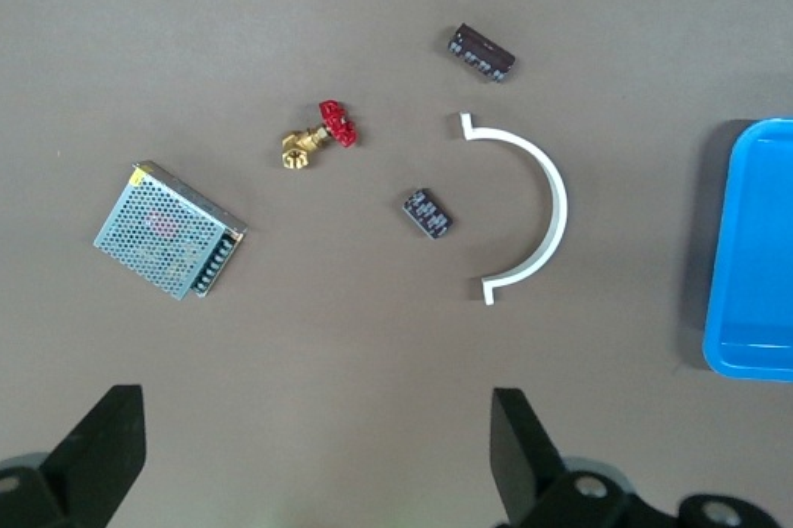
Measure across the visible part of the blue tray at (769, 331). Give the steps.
True span: about 26.3 cm
Opposite edges: (769, 120), (769, 378)
Span in the image = 378 - 120 = 258 px
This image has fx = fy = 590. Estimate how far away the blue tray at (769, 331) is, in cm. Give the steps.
Depth = focal length * true span / span in the image = 590 * 26.3 / 258 = 60.1 cm
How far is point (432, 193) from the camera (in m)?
0.61
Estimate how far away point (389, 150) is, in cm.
60.9
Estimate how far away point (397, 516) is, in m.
0.69
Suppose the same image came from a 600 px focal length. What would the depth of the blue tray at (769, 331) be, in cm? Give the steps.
Depth = focal length * true span / span in the image = 600 * 26.3 / 258 = 61.2 cm
